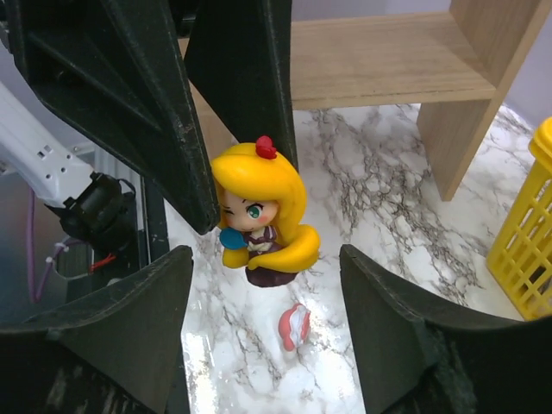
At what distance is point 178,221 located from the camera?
0.58 m

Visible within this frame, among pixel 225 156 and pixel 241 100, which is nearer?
pixel 225 156

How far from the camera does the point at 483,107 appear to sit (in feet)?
1.36

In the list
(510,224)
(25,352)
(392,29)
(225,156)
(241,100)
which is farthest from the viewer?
(392,29)

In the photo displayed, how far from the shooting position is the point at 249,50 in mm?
125

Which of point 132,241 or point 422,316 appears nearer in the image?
point 422,316

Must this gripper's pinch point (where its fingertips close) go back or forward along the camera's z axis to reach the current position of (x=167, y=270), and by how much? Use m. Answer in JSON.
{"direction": "back", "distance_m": 0.034}

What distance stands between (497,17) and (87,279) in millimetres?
656

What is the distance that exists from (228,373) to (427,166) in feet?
1.55

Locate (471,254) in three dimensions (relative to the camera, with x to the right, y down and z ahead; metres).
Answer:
(0.286, 0.068, 0.498)

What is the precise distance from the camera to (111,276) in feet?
1.73

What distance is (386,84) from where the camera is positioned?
0.41m

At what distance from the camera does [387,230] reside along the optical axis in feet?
1.76

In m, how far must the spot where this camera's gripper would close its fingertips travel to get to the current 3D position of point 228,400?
0.35

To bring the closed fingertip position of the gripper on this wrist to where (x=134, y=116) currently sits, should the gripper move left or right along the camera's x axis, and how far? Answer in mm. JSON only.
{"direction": "left", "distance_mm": 39}

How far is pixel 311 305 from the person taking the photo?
18.71 inches

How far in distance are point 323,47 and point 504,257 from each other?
0.37 m

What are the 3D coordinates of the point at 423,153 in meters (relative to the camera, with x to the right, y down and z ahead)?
(0.269, -0.103, 0.626)

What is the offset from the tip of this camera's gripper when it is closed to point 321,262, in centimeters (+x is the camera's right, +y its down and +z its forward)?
(7.1, 6.2, 36.4)

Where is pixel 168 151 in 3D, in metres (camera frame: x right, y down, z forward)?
(-0.035, -0.018, 0.107)

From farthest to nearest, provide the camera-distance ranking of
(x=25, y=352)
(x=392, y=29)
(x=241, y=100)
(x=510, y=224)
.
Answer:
(x=392, y=29), (x=510, y=224), (x=241, y=100), (x=25, y=352)

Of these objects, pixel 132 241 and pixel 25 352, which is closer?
pixel 25 352

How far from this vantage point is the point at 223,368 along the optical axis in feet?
1.43

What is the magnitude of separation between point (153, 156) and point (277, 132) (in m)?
0.05

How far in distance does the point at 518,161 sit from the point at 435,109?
18.0 centimetres

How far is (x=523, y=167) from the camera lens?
58.6 cm

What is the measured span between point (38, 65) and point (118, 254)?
488 millimetres
